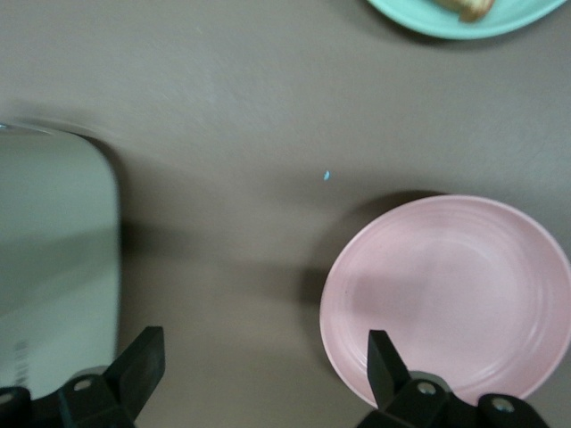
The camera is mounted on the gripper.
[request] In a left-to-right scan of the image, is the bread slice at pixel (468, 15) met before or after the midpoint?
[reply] after
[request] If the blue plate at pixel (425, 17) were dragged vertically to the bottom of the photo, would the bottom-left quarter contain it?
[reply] no
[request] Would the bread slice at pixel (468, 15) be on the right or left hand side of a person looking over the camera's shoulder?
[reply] right
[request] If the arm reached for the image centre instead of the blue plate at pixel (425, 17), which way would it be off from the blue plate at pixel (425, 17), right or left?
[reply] left
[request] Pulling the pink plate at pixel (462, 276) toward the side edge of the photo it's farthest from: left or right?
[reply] left
